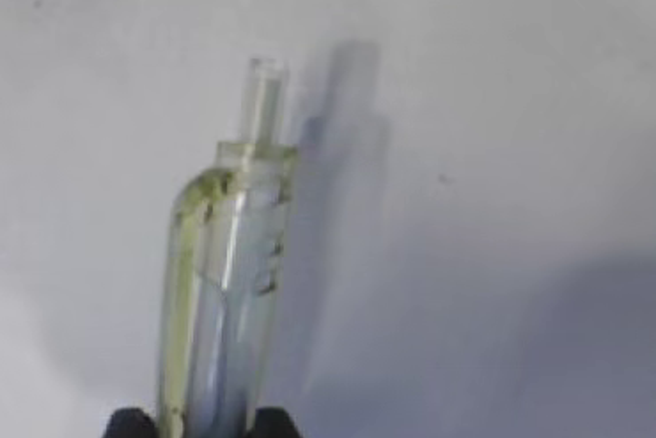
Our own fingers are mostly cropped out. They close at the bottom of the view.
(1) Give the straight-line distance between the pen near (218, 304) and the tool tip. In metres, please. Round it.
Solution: 0.02 m
